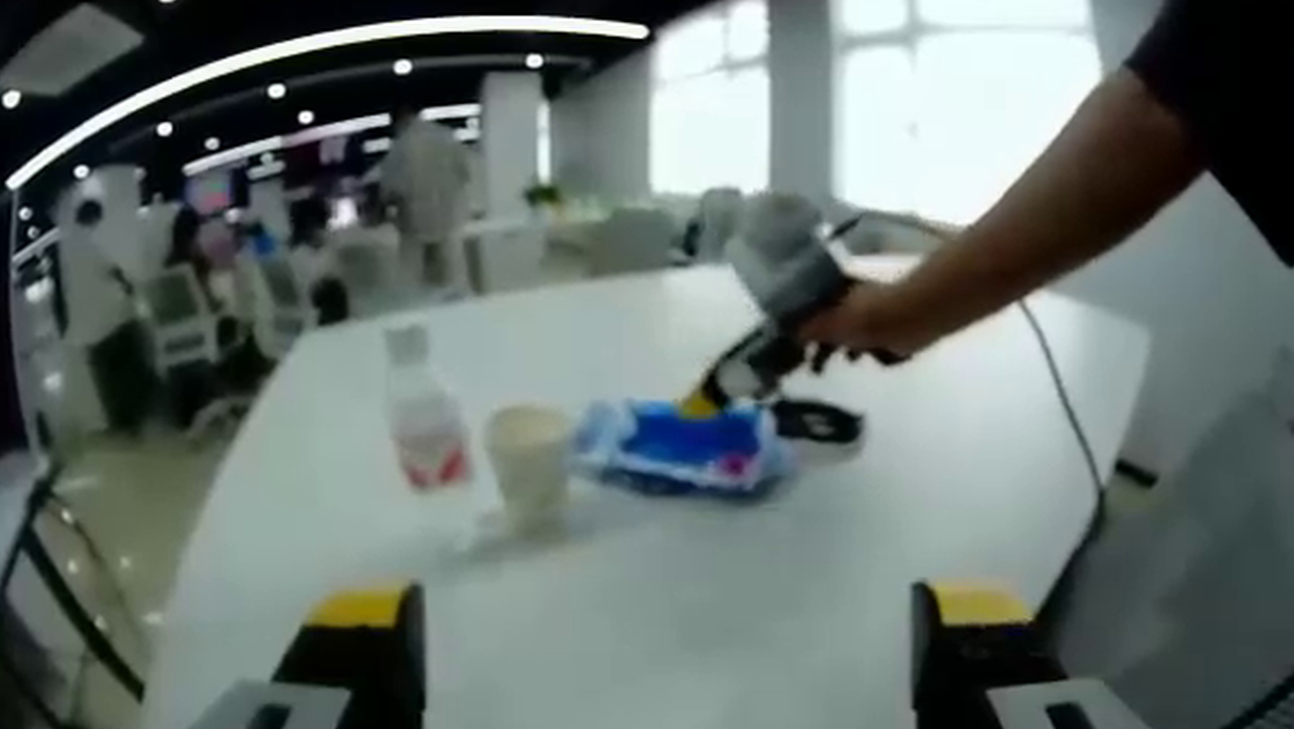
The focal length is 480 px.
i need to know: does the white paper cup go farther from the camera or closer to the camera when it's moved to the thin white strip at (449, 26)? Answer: farther
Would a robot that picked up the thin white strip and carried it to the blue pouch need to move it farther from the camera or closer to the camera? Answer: closer
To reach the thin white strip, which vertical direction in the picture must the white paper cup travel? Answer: up
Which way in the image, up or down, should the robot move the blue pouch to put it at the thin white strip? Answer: up
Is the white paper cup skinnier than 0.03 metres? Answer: no
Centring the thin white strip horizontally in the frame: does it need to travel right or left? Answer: right
